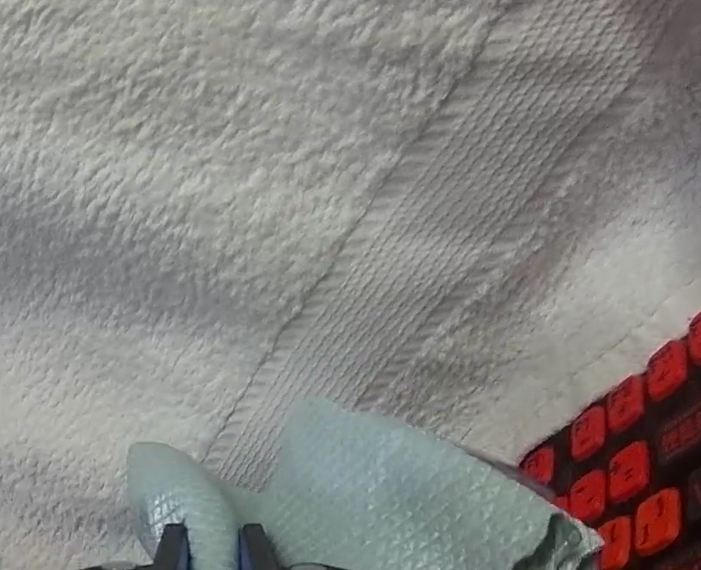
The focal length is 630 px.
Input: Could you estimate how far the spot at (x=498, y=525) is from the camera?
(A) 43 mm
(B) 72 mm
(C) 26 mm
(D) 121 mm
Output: D
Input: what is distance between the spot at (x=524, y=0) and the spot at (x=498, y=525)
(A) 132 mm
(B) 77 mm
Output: A
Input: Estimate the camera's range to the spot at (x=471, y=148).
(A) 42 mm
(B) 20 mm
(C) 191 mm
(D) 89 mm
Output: C
